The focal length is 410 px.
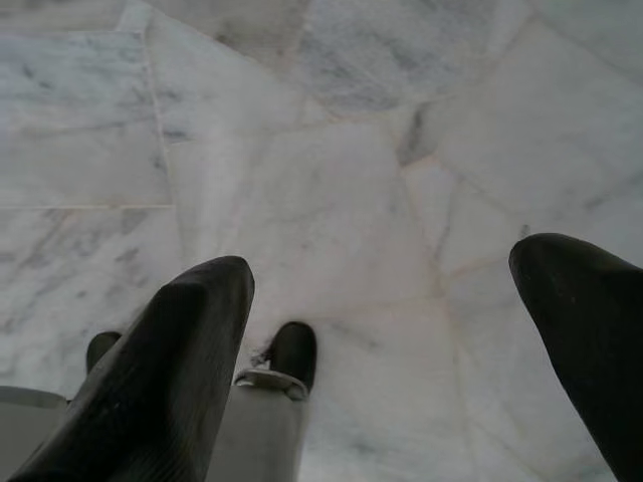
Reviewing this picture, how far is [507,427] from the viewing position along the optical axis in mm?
630

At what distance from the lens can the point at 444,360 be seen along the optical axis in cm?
64.0

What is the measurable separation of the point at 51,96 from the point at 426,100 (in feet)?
2.08

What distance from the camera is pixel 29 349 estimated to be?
0.65 metres

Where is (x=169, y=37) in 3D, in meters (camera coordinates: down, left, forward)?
(-0.338, 0.263, 0.699)

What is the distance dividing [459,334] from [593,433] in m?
0.61

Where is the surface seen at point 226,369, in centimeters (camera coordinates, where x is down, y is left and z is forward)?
(2.8, 2.0, 8.4)

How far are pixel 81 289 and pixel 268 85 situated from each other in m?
0.45

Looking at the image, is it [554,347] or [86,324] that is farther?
[86,324]

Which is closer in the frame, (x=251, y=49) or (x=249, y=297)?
(x=249, y=297)

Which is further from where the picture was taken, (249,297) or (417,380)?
(417,380)

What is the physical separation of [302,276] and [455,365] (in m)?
0.28

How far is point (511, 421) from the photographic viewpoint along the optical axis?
24.83 inches

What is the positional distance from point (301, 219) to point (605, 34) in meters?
0.71

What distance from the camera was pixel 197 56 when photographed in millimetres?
695

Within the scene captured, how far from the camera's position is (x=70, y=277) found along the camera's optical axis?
0.66 meters

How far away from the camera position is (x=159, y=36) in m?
0.70

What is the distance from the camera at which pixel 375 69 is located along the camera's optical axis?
69.0 centimetres

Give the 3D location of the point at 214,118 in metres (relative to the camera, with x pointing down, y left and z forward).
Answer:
(-0.194, 0.181, 0.683)

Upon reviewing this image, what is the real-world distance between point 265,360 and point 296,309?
0.306 feet

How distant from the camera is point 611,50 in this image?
807 millimetres
